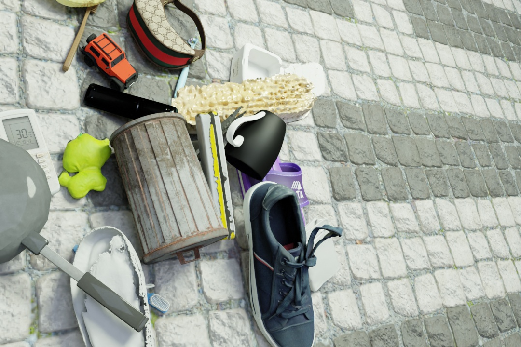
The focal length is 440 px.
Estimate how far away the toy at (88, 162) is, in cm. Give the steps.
Opposite edges: (89, 134), (75, 198)
True size parallel to the image plane ≈ 9.9 cm
Size in the image = √((89 - 75)² + (198 - 134)²) = 66 px
Depth = focal length × true size / size in the image = 440 × 9.9 / 66 = 66.0 cm
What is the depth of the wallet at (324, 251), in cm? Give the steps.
Opposite edges: (315, 219), (320, 287)
True size parallel to the image plane ≈ 12.4 cm
Size in the image = √((320 - 315)² + (287 - 219)²) = 68 px
Depth = focal length × true size / size in the image = 440 × 12.4 / 68 = 80.2 cm
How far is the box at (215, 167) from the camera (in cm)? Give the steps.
Opposite edges: (210, 111), (228, 237)
True size parallel to the image plane ≈ 20.5 cm
Size in the image = √((228 - 210)² + (237 - 111)²) = 127 px
Depth = focal length × true size / size in the image = 440 × 20.5 / 127 = 71.0 cm
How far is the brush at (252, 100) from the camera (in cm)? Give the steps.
Opposite edges: (171, 105), (313, 89)
True size parallel to the image plane ≈ 25.8 cm
Size in the image = √((313 - 171)² + (105 - 89)²) = 143 px
Depth = focal length × true size / size in the image = 440 × 25.8 / 143 = 79.4 cm
